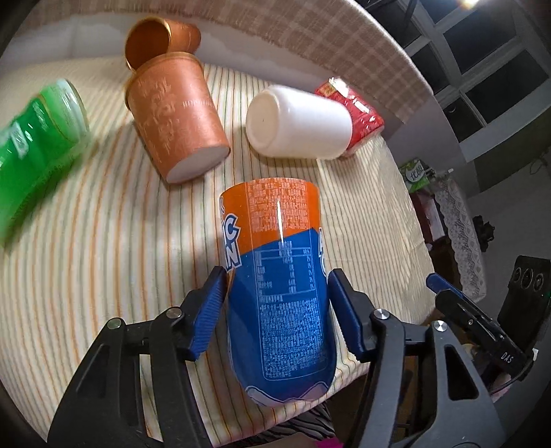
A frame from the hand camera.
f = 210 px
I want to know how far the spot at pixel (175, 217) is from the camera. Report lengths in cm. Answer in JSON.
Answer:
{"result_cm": 14.3}
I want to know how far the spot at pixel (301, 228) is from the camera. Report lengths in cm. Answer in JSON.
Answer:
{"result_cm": 10.6}
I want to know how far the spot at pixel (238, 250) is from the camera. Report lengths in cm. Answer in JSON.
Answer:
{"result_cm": 10.5}
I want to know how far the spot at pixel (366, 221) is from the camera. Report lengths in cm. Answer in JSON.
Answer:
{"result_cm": 27.1}
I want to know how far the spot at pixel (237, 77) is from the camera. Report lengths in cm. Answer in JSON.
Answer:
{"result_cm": 24.8}
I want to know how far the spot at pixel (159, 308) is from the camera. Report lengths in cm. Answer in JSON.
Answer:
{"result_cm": 11.5}
